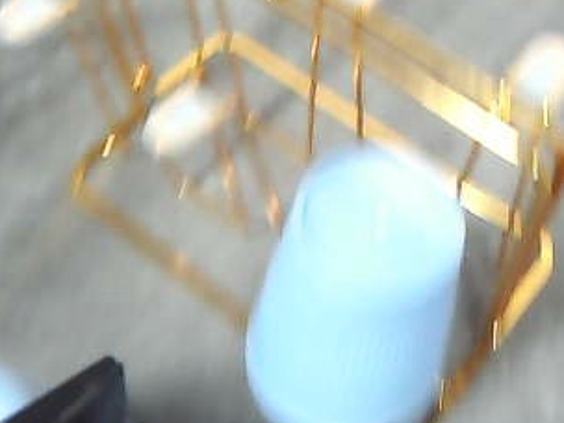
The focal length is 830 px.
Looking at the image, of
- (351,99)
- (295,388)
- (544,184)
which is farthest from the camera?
(351,99)

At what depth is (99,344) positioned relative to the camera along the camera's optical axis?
41.0 centimetres

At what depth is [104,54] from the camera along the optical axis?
0.491 meters

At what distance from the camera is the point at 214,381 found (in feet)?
1.298

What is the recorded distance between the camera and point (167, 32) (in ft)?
1.622

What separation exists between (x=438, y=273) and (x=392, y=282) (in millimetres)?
15

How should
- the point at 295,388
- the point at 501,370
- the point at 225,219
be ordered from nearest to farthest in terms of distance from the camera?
1. the point at 295,388
2. the point at 501,370
3. the point at 225,219

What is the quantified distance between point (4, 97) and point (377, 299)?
307 millimetres

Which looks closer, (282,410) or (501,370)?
(282,410)

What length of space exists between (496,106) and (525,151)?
0.016 meters

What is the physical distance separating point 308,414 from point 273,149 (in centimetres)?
18.2

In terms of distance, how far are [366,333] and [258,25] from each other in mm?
276

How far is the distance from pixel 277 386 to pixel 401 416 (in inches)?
1.82

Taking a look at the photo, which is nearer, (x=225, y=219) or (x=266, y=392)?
(x=266, y=392)

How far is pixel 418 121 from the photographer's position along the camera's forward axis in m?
0.451

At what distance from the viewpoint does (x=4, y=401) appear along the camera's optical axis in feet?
0.806

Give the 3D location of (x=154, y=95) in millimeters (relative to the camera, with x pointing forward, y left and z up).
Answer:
(473, 71, 65)

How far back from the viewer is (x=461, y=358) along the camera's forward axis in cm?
38.7

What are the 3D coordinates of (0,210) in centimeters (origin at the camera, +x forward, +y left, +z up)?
(44.9, 14.5, 0.1)

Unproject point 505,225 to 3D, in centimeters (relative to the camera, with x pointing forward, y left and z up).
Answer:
(41.8, -11.4, -0.7)

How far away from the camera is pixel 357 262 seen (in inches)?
10.15

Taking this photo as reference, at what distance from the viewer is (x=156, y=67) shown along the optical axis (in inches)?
19.04

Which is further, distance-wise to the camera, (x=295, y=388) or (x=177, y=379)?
(x=177, y=379)
